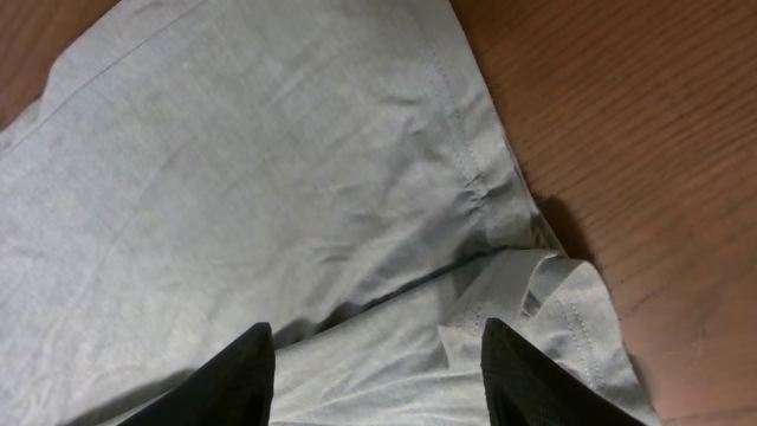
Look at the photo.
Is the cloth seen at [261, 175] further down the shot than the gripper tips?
No.

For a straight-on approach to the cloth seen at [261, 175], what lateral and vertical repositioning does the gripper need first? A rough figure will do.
You'd go 6 cm left and 1 cm up.

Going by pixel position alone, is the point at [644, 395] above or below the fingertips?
The point at [644, 395] appears below the fingertips in the picture.

